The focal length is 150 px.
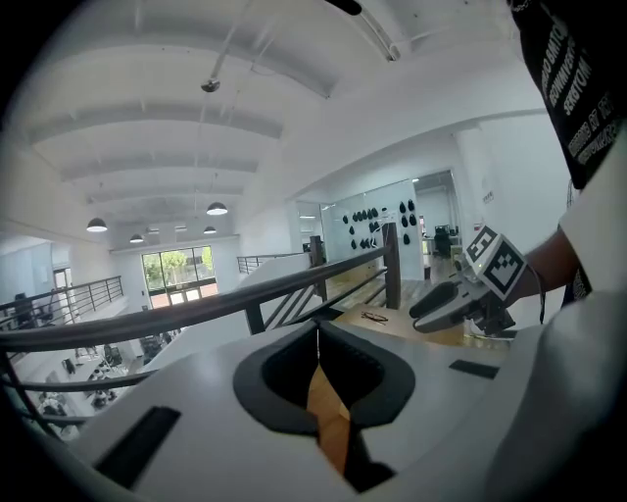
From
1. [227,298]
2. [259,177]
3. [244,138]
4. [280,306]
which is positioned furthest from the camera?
[259,177]

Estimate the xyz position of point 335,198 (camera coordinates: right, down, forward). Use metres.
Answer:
(0.626, -1.587, 4.384)

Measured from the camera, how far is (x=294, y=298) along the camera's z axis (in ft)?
7.837

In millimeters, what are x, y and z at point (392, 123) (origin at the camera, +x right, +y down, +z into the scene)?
(922, -1522, 1325)

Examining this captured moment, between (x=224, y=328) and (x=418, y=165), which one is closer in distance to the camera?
(x=224, y=328)

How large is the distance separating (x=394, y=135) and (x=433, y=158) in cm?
126.1

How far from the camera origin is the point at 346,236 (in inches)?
172.89

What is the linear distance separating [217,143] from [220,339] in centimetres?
395.2

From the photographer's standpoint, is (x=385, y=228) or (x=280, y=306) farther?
(x=280, y=306)

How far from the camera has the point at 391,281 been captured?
1597 millimetres

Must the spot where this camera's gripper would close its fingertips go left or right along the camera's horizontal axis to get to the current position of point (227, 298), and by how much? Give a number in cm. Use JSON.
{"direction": "left", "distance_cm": 33.0}

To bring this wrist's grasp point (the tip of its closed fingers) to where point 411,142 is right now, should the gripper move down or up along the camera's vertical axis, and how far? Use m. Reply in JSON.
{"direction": "up", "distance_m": 1.347}

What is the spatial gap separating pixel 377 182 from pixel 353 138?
1.859 metres

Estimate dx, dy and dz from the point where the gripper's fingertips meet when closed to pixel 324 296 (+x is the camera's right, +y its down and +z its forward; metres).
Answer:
(0.175, 0.838, 2.640)

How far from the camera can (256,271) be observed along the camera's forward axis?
2.052 metres

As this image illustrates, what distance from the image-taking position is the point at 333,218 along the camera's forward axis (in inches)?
184.41

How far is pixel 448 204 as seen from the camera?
15.554 ft

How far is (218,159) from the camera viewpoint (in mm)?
3189

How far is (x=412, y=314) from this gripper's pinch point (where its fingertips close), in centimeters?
22.4

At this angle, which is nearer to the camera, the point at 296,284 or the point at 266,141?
the point at 296,284

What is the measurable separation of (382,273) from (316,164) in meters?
2.032

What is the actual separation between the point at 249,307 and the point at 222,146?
4.031m

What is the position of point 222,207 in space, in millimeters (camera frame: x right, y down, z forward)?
(-2268, -1052, 3223)

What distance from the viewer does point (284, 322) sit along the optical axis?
7.256ft

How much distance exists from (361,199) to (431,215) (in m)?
4.020

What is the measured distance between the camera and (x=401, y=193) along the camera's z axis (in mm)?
3086

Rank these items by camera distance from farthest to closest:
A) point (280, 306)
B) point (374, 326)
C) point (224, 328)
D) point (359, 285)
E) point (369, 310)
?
point (280, 306) > point (224, 328) > point (359, 285) > point (369, 310) > point (374, 326)
